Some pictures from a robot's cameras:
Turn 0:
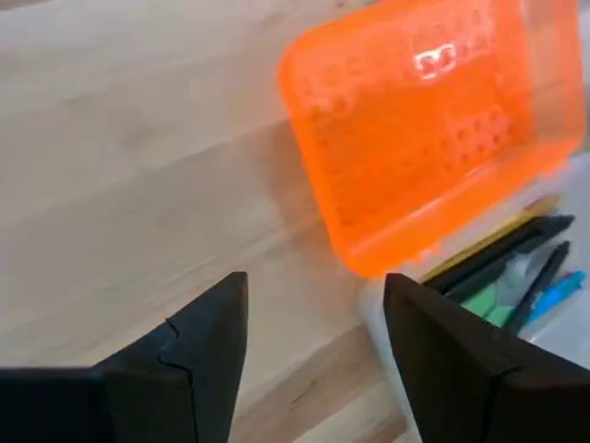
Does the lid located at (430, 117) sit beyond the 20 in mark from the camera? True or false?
false
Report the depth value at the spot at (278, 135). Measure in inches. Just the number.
9.0
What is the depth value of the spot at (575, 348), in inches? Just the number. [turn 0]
13.4
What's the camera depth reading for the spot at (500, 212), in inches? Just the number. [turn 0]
11.4
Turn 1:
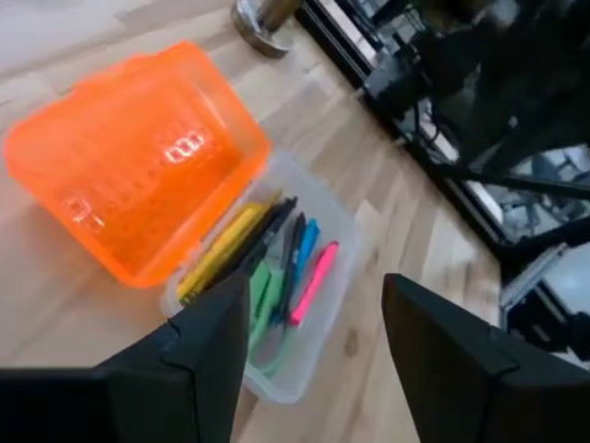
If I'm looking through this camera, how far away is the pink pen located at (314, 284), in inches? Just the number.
14.8
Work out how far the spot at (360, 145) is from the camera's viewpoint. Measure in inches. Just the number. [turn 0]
9.5
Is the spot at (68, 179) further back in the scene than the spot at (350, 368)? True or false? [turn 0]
false
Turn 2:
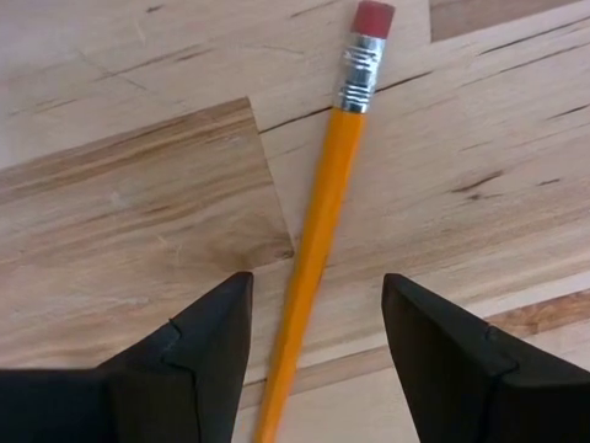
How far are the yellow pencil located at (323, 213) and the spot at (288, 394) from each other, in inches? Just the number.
2.8
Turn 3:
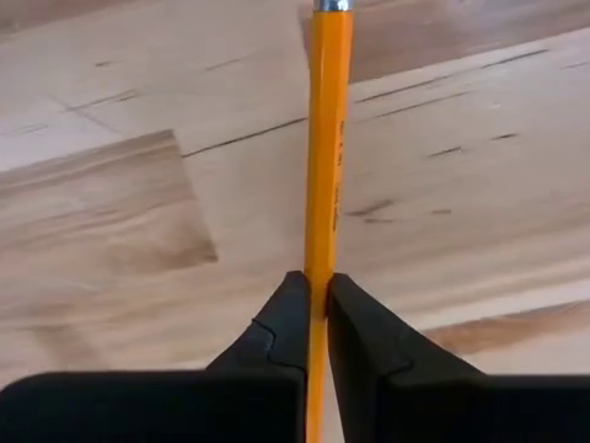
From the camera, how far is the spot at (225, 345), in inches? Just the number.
5.5
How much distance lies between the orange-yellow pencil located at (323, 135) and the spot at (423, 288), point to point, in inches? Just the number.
2.8
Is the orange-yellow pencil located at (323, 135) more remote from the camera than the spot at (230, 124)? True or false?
false
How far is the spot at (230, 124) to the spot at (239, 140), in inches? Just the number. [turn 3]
0.2
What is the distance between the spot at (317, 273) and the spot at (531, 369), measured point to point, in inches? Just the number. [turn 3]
4.2
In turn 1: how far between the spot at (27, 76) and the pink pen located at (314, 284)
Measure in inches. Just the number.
11.6
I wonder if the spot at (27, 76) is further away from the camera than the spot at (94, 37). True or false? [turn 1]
false
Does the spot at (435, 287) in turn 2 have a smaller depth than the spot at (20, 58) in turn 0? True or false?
true
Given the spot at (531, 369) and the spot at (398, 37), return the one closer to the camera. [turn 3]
spot at (398, 37)
